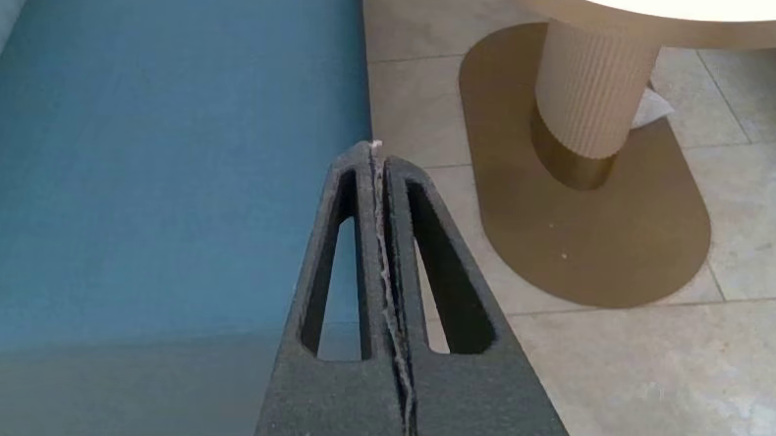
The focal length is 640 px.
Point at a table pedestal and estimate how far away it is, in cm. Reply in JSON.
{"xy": [594, 216], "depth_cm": 115.7}
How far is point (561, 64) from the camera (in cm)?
105.7
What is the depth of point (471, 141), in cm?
130.2
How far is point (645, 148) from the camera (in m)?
1.237
